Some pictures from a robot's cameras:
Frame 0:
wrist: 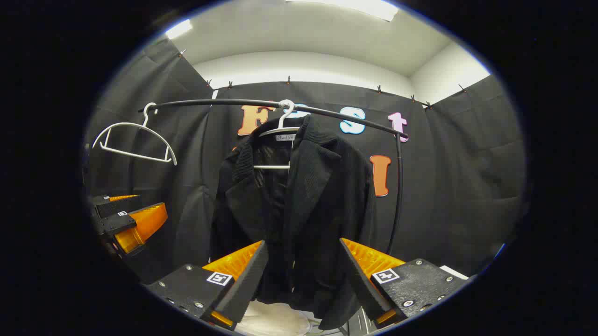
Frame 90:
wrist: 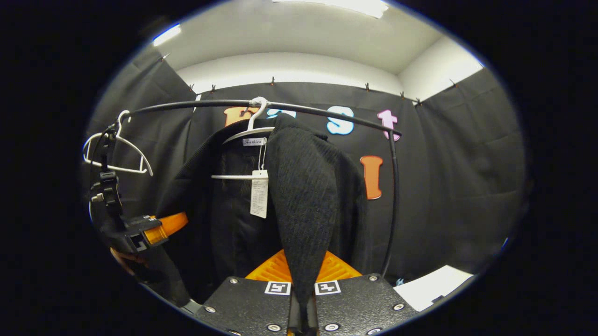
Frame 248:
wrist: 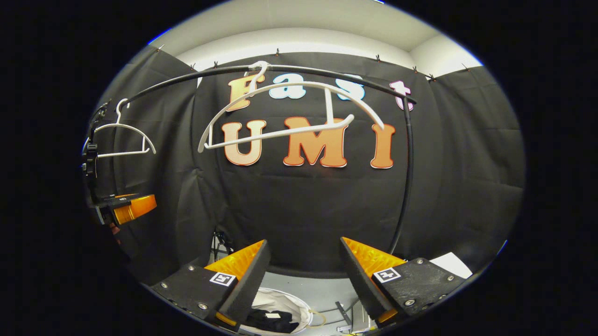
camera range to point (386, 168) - 0.825 metres
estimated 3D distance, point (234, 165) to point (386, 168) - 0.977 metres
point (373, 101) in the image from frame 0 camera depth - 1.033 metres
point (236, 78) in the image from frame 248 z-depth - 0.855 metres
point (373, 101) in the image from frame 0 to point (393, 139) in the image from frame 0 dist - 0.412 metres
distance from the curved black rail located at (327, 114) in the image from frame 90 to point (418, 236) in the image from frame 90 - 1.244 metres
